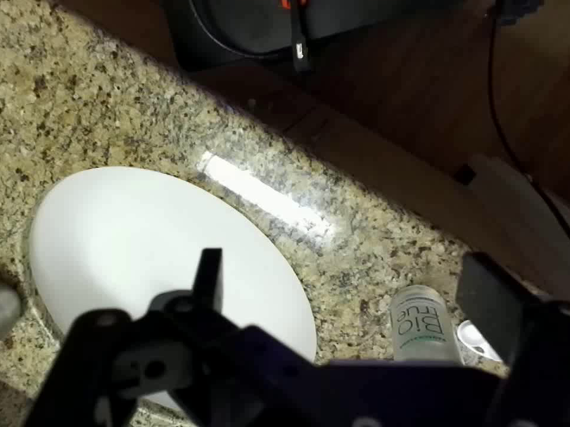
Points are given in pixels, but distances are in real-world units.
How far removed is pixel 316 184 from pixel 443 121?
2.822 feet

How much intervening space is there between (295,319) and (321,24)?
1.110 feet

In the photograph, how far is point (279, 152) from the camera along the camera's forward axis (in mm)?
467

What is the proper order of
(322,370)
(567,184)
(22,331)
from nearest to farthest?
(322,370) → (22,331) → (567,184)

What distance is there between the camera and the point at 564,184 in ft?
3.903

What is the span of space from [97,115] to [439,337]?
0.428 meters

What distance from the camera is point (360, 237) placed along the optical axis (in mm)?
481

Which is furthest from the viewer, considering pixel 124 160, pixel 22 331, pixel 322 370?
pixel 22 331

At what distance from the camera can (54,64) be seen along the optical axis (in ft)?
1.568

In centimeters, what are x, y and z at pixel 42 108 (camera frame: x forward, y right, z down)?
(49.7, -28.4, -12.4)

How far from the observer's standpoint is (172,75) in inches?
18.10

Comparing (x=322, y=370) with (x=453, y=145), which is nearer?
(x=322, y=370)

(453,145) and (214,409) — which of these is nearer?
(214,409)

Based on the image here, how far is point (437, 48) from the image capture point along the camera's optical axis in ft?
3.778

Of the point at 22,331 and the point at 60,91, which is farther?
the point at 22,331

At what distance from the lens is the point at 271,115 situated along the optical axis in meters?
0.502

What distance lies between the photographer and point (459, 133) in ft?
3.955

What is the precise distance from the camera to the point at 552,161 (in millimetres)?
1179

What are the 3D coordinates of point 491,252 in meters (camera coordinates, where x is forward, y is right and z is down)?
(0.477, 0.220, 0.042)

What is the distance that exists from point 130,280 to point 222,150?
0.742 ft

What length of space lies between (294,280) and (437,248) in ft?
0.538

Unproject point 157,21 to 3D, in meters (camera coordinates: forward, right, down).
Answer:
(0.561, -0.167, -0.251)

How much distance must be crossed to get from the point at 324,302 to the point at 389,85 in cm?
85.3
